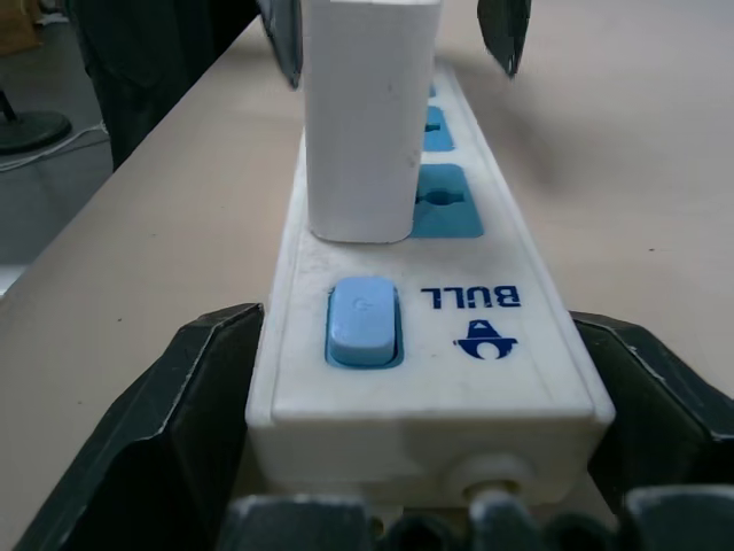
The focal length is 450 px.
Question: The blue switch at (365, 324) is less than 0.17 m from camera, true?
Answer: yes

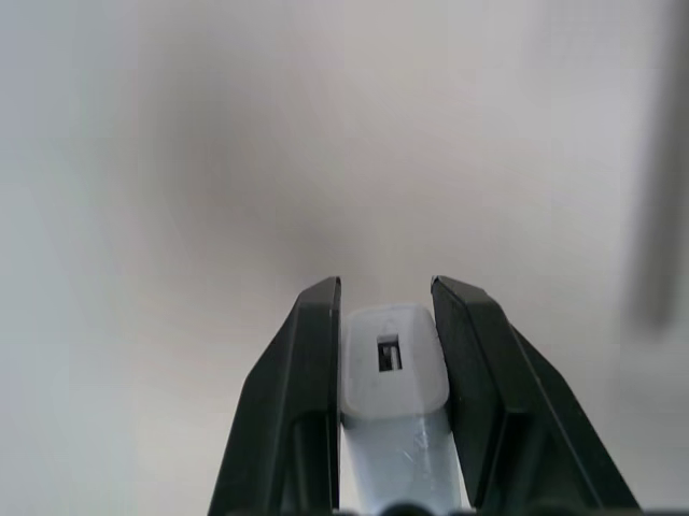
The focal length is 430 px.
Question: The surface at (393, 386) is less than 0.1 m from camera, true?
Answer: yes

